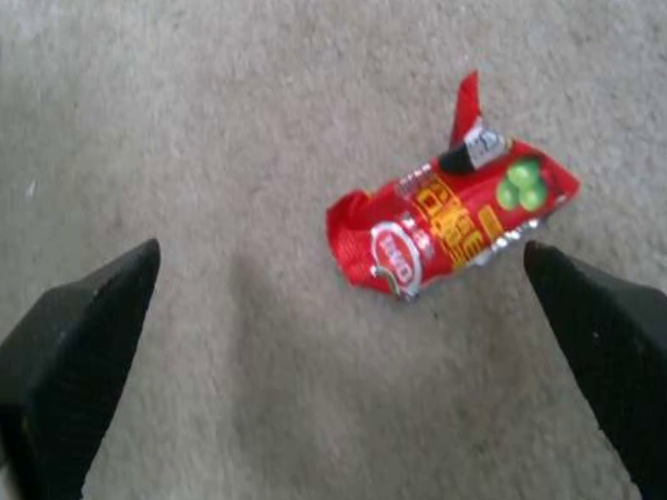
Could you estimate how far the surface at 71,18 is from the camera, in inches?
6.8 in
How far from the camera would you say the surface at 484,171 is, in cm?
13.3 cm
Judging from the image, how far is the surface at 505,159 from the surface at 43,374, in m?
0.129 m
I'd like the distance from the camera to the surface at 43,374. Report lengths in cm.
6.8 cm
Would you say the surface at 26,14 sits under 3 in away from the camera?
no
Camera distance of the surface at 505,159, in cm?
13.4 cm
